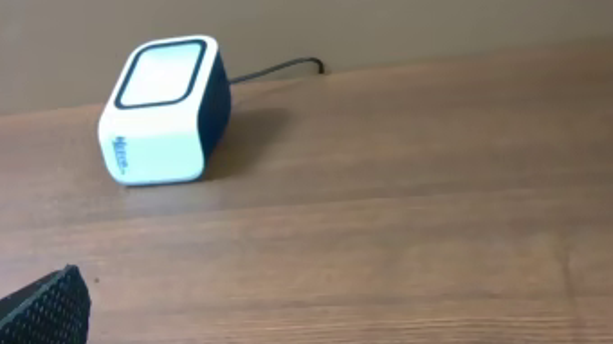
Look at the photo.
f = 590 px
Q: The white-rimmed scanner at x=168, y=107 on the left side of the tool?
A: Yes
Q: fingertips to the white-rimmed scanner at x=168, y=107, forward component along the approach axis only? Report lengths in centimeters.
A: Approximately 35.7 centimeters
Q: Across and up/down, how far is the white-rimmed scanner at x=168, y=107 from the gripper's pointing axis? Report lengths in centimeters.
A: 16.8 centimeters to the left and 14.4 centimeters down
